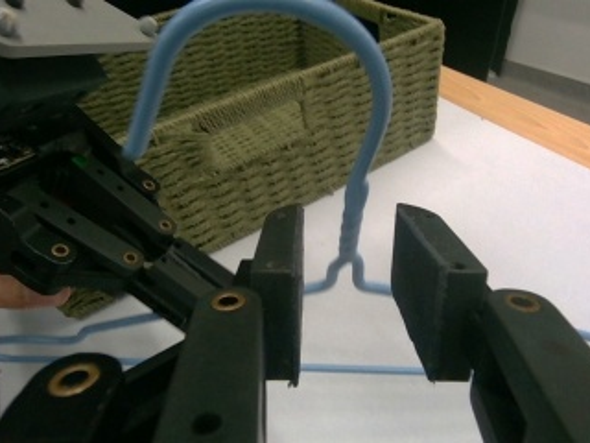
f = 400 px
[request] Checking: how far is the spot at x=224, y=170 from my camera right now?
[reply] 31.2 cm
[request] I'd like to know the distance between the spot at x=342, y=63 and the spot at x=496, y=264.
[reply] 19.6 cm
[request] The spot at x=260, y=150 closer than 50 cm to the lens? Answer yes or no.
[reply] yes
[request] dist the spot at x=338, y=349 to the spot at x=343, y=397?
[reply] 3.2 cm
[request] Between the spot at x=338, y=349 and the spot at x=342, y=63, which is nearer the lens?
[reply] the spot at x=338, y=349
